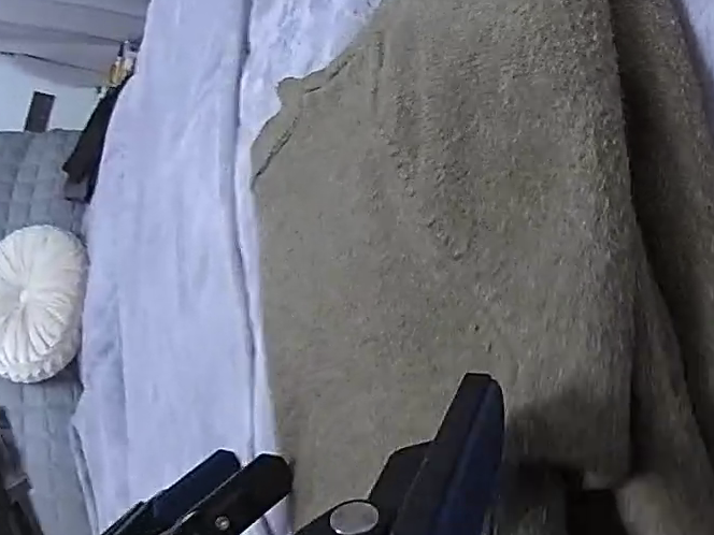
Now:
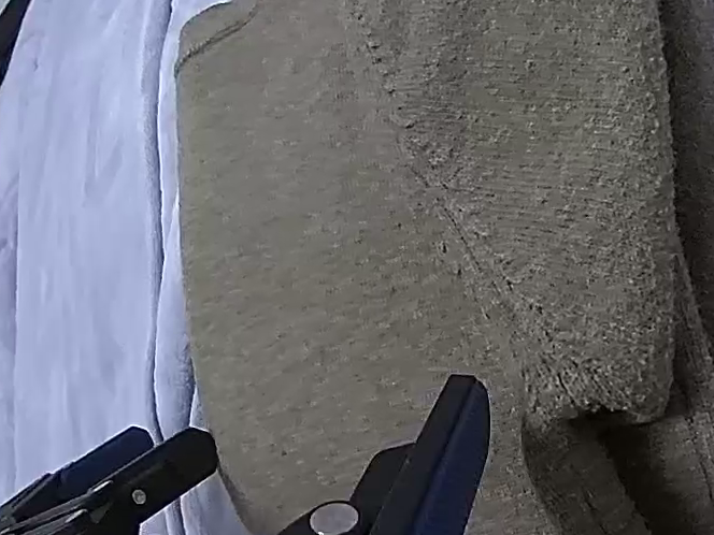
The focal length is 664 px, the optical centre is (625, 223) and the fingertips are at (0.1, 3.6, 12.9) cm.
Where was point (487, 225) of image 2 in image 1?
[508, 306]
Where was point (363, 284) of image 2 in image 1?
[411, 364]
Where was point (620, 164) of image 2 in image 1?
[575, 245]
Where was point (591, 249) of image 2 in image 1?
[557, 323]
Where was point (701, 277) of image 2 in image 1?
[696, 344]
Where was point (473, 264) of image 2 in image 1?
[500, 341]
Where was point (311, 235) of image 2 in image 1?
[360, 324]
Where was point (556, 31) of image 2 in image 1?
[530, 127]
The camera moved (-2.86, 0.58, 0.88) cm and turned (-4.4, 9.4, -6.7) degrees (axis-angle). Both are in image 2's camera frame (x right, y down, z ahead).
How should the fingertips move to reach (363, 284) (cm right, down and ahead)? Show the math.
In image 1: (411, 364)
Lens distortion: large, but it mostly cancels out here
Corrected for the turn = (411, 364) rotated by (4.4, -9.4, 6.7) degrees = (273, 286)
Parallax in x = 273 - 363 = -90 px
Pixels from centre = 273 - 625 = -352 px
Depth = (focal length × move right - pixels from centre × move ahead) / parallax = (664 × (-2.86) - (-352) × 0.88) / (-90) = (-1899.04 - (-309.76)) / (-90) = -1589.28 / (-90) = 17.7 cm
Right of the camera ≈ -7.4 cm
Down from the camera ≈ 1.7 cm
From the fingertips = (right, down, depth) - fingertips = (-7.4, 1.7, 17.7) - (0.1, 3.6, 12.9) = (-7.5, -1.9, 4.8) cm
If I closed now, would that point be between the fingertips? no
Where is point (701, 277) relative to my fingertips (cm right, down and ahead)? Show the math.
In image 1: (696, 344)
Lens distortion: small
Corrected for the turn = (696, 344) rotated by (4.4, -9.4, 6.7) degrees = (575, 293)
Parallax in x = 575 - 701 = -126 px
Pixels from centre = 575 - 625 = -50 px
Depth = (focal length × move right - pixels from centre × move ahead) / parallax = (664 × (-2.86) - (-50) × 0.88) / (-126) = (-1899.04 - (-44)) / (-126) = -1855.04 / (-126) = 14.7 cm
Right of the camera = (x - centre x) × depth / focal length = (701 - 625) × 14.7 / 664 = 1.7 cm
Down from the camera = (y - centre y) × depth / focal length = (277 - 223) × 14.7 / 664 = 1.2 cm
From the fingertips = (right, down, depth) - fingertips = (1.7, 1.2, 14.7) - (0.1, 3.6, 12.9) = (1.6, -2.4, 1.8) cm
If I closed now, would that point be between the fingertips? no
